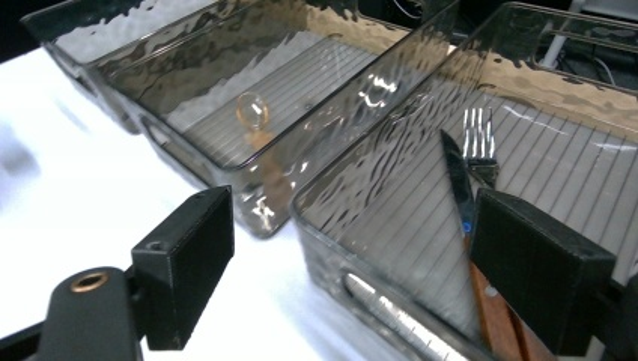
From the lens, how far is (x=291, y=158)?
0.201 metres

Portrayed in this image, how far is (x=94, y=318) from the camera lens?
50mm

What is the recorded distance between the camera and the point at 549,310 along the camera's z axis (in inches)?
2.70

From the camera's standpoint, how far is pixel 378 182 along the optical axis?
0.230m

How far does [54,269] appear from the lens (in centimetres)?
23.0

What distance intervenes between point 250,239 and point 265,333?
6.4 cm

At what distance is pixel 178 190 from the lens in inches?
10.44

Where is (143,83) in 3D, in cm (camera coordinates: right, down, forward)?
(-15.6, -8.7, 29.0)

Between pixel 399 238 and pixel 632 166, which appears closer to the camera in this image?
pixel 399 238

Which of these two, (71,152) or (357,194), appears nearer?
(357,194)

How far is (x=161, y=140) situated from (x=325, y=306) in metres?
0.169

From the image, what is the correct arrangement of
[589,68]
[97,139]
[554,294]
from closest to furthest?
1. [554,294]
2. [97,139]
3. [589,68]

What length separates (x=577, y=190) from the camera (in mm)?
231

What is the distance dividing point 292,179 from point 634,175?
24.6 centimetres

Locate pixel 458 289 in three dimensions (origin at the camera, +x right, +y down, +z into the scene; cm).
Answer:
(8.3, 6.5, 19.4)

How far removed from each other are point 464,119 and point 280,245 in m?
0.193

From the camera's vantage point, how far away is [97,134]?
323 mm
